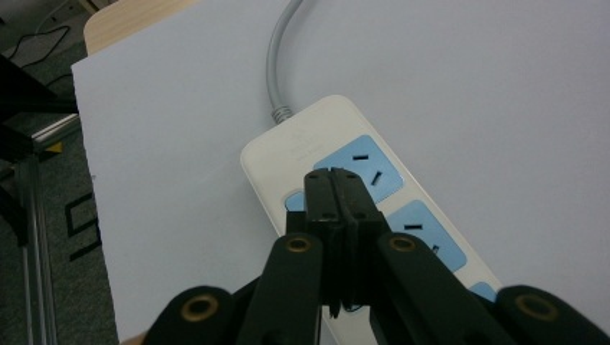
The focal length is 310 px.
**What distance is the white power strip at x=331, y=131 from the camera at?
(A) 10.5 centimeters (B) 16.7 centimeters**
(B) 16.7 centimeters

